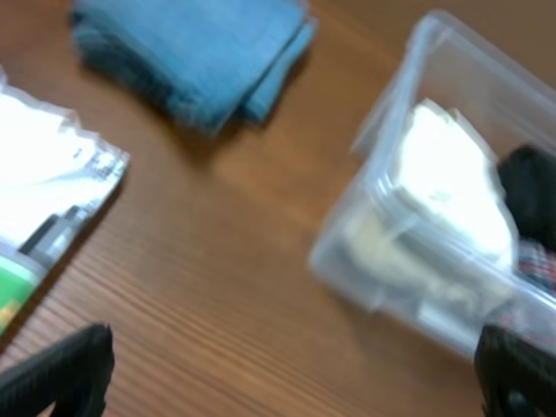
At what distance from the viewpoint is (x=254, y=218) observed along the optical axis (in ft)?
1.091

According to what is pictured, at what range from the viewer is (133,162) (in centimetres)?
31.7

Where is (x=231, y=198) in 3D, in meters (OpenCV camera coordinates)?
(-0.041, -0.009, 0.334)

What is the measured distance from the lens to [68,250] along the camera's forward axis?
26.4cm

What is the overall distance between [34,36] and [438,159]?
1.271ft

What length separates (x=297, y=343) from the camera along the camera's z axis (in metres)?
0.289

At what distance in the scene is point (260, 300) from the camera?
0.296 metres

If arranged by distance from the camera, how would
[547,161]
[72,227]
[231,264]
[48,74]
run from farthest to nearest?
[547,161]
[48,74]
[231,264]
[72,227]

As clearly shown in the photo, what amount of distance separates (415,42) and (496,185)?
16.1cm

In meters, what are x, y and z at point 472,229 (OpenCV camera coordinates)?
(0.167, 0.018, 0.313)

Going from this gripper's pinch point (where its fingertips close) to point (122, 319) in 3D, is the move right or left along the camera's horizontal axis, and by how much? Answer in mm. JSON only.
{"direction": "left", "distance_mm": 107}

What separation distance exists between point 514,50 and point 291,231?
0.433 m

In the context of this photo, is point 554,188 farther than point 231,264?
Yes

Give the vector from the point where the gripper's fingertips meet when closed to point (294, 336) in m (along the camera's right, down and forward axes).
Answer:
(0.009, 0.065, 0.196)

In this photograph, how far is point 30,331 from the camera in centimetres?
23.3

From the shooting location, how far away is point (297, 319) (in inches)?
11.79

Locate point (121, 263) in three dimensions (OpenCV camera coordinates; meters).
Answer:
(-0.111, 0.039, 0.272)

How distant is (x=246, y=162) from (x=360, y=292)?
0.159 metres

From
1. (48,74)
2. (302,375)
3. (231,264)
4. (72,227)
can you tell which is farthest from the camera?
(48,74)

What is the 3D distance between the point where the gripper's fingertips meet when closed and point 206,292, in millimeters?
200

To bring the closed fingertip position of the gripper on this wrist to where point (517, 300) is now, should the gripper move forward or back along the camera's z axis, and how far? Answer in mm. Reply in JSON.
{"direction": "forward", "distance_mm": 132}

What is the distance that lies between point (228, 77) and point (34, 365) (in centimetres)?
31.1

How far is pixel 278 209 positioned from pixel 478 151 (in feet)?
0.718

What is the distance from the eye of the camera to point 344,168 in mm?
407

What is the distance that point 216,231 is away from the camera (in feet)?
1.024

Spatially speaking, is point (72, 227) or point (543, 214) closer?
point (72, 227)

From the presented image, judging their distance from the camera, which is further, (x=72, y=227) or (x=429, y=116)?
(x=429, y=116)
